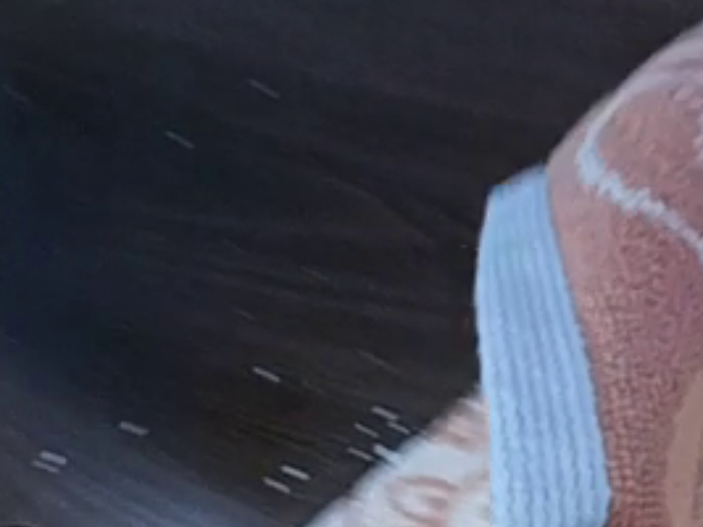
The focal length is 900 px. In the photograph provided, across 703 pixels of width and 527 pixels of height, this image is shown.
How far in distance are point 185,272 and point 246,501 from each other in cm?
10.3

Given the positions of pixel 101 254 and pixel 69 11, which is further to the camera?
pixel 69 11

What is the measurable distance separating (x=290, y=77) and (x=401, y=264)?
0.102m

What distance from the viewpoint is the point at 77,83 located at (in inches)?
17.62

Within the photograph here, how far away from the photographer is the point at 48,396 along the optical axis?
16.35 inches

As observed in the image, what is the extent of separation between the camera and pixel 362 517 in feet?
1.098

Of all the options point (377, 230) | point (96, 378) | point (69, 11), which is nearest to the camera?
point (377, 230)

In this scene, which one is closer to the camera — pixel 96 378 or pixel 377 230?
pixel 377 230

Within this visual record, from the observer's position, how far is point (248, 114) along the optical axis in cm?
39.7

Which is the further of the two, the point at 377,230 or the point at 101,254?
the point at 101,254

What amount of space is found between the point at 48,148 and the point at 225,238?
12.6cm

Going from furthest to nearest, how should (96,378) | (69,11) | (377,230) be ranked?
(69,11) → (96,378) → (377,230)

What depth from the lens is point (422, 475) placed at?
0.330 meters

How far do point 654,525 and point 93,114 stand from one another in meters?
0.390

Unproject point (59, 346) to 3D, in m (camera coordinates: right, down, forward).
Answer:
(-0.141, 0.042, 0.418)

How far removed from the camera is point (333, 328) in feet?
1.179

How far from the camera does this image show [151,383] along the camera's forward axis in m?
0.391

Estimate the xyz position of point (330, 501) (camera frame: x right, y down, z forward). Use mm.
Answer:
(-10, 94, 346)

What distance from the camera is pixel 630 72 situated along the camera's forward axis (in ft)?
1.075

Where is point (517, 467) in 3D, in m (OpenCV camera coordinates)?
(0.018, 0.023, 0.099)

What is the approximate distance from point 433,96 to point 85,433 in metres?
0.221

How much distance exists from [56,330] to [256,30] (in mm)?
173

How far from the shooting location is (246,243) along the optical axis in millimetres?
384
